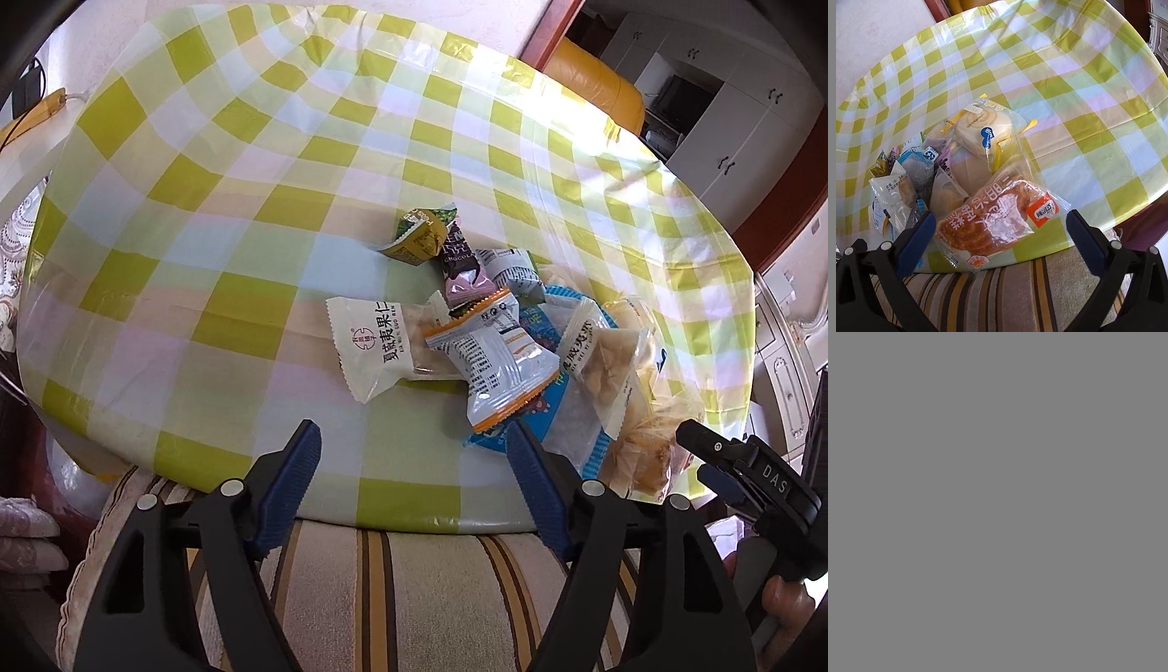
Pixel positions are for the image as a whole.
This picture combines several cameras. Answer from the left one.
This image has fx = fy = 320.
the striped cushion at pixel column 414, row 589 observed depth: 11.1 centimeters
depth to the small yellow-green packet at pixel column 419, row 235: 20.6 centimeters
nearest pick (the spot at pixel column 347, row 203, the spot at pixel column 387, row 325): the spot at pixel column 387, row 325
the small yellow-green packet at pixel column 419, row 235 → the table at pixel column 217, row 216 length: 16.4 centimeters
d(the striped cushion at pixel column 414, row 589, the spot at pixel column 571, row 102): 69.2 centimeters
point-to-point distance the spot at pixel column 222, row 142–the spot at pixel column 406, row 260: 23.3 centimeters
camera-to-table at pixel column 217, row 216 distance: 20.5 centimeters
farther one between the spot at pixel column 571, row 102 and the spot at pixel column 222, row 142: the spot at pixel column 571, row 102
